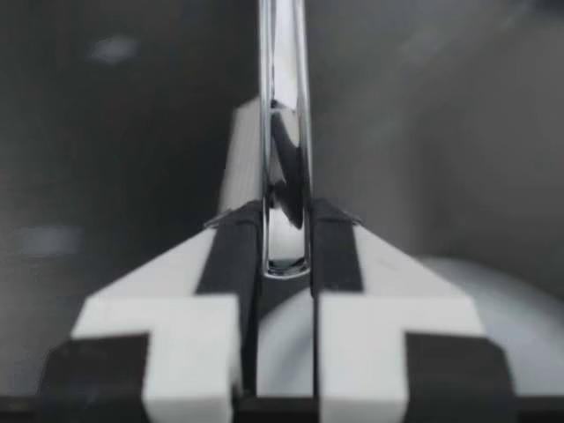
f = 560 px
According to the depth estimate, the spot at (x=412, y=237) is 40.9 centimetres from the camera.
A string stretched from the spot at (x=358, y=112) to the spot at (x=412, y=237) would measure 12.3 centimetres.
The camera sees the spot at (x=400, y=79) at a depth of 51.2 centimetres.
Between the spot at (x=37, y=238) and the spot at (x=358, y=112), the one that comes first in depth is the spot at (x=37, y=238).
